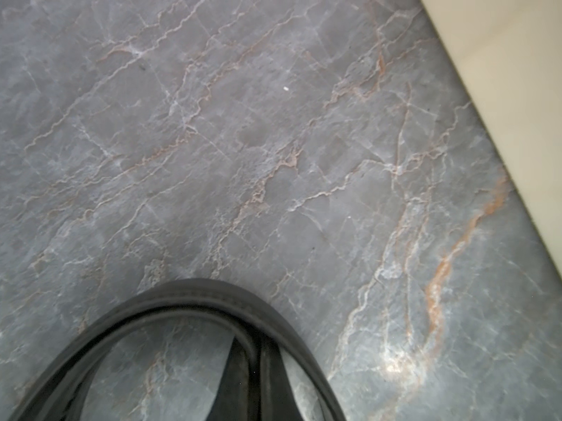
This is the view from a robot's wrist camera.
Input: camera to point (206, 163) distance pls
Output: About 92 mm.
Input: How much distance lies between point (380, 342) and point (46, 284), point to point?
Output: About 156 mm.
Input: Which of these is closer to the viewer: point (231, 38) or point (46, 284)?
Output: Point (231, 38).
Input: How far from the camera would you say point (174, 377) is?
Output: About 100 mm.
Input: Is the separation between point (342, 398) and the camera under 240 mm?
Output: Yes.
Input: Estimate the real-world distance between point (206, 163) and point (327, 323).
Output: About 80 mm.
